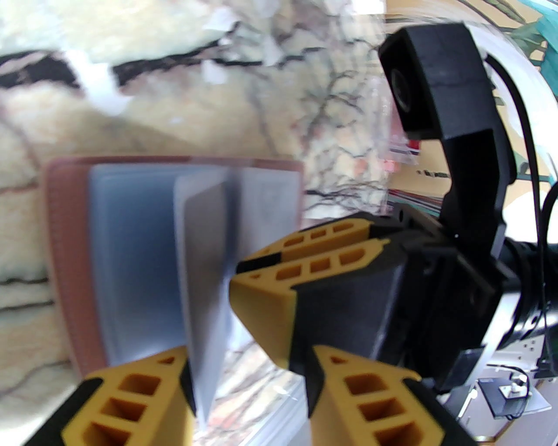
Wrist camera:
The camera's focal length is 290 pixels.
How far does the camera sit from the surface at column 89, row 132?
7.8 cm
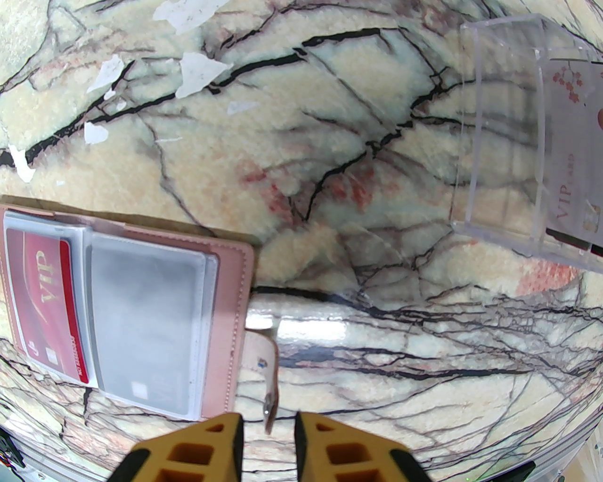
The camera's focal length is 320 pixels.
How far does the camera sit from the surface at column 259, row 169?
12.5 cm
